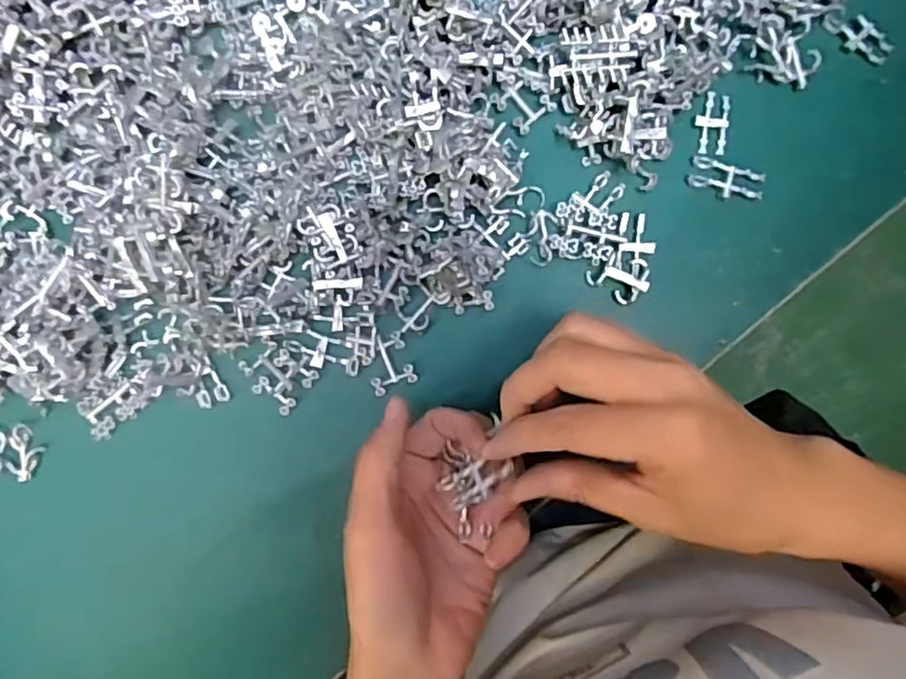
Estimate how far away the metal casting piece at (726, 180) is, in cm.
31.1
